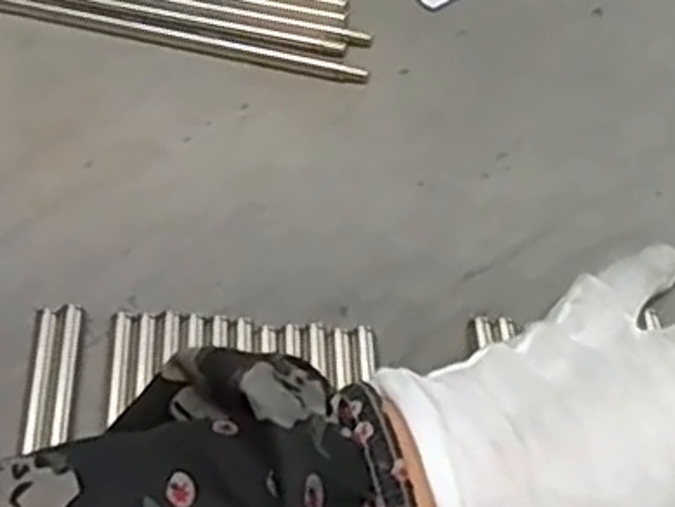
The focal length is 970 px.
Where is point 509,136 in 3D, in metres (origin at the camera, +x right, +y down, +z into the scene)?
(0.066, -0.045, 0.367)

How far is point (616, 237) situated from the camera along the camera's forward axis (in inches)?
13.51

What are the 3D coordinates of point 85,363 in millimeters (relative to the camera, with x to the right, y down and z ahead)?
(-82, 35, 331)

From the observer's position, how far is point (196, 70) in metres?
0.391

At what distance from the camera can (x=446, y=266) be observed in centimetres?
34.0

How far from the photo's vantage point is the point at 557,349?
290mm

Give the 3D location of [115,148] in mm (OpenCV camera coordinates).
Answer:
(-85, -42, 379)

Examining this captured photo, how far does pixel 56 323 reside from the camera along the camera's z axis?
33.5 centimetres

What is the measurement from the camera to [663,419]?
0.275 meters

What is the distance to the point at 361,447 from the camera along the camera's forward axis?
0.808 ft

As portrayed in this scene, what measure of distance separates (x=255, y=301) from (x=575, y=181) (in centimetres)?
12.4

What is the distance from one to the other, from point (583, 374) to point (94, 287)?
16.8 cm

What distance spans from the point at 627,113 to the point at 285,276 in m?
0.147

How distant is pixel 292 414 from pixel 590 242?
0.151 meters

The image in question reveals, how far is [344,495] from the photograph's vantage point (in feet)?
0.771

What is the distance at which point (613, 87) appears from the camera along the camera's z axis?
0.376 m
